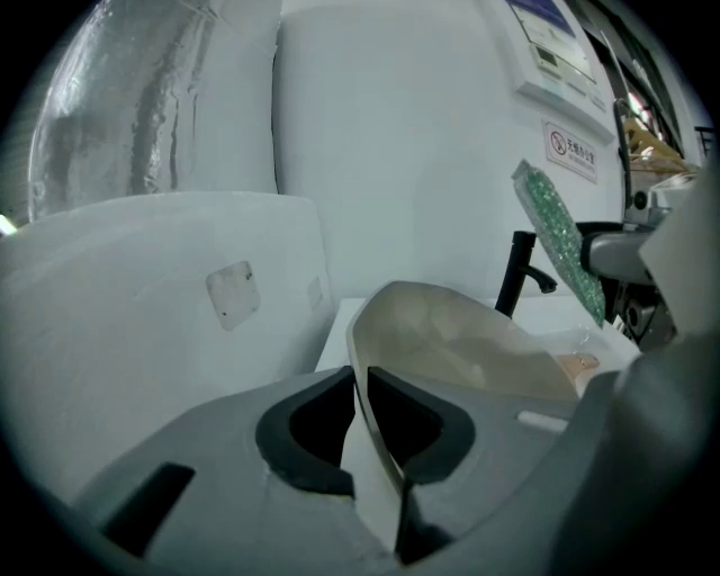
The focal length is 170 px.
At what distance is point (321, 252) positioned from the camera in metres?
0.361

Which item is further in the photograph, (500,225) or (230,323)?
(500,225)

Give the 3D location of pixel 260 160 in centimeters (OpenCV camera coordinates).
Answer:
(-17.3, -21.5, 23.2)

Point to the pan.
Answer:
(473,339)

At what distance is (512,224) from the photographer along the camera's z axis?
0.305 meters

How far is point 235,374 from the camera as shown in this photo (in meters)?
0.135

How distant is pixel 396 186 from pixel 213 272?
1.114ft

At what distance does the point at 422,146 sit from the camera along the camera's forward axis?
27.8 cm

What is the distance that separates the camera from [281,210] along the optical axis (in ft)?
0.739

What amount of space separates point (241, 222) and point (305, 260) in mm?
146

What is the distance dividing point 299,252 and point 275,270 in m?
0.073

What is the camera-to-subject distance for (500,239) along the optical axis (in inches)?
12.70

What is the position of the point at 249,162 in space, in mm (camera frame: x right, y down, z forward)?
(-177, -195, 209)

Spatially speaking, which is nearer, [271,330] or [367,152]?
[271,330]

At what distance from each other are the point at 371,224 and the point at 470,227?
220mm

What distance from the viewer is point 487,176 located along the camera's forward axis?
10.95 inches

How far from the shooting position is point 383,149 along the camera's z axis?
0.291m

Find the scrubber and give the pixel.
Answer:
(557, 237)

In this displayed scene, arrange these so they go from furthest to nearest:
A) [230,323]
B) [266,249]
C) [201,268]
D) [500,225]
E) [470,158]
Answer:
[500,225] → [470,158] → [266,249] → [230,323] → [201,268]
